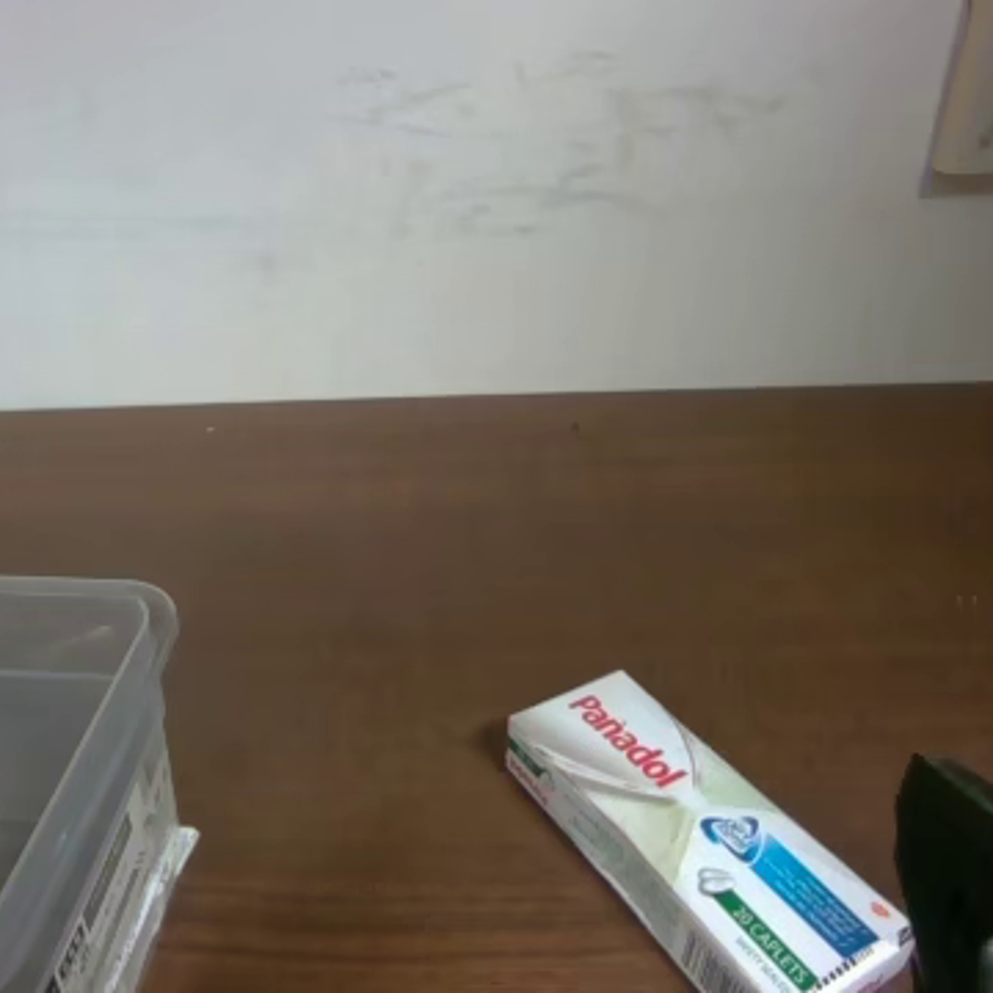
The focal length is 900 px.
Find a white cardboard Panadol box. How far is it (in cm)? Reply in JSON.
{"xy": [762, 914], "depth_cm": 23.7}
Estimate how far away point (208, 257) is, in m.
0.582
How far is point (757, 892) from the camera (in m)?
0.242
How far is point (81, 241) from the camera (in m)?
0.578
